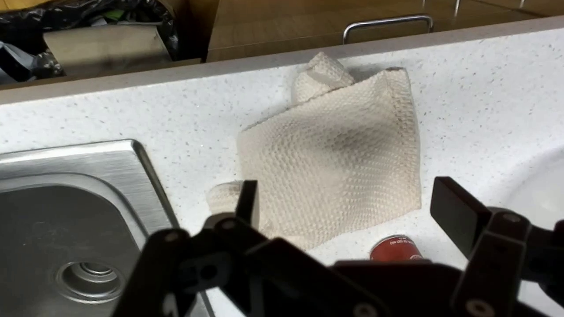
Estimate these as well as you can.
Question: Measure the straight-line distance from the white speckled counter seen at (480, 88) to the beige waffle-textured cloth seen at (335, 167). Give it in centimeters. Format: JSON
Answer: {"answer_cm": 15.3}

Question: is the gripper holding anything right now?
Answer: No, the jaws are open and don't appear to be holding anything.

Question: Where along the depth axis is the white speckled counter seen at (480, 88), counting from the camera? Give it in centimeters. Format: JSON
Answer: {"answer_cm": 28.7}

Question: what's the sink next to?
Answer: It's next to the crumpled beige cloth, which lies to its right.

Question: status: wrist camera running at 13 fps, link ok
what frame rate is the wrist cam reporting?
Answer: The wrist camera is reporting 13 fps.

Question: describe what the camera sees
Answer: A robot gripper is over a speckled white counter with a crumpled beige textured cloth, a red can-like object partly hidden by the gripper, a metal sink at the left and an open drawer or bin area at the top left.

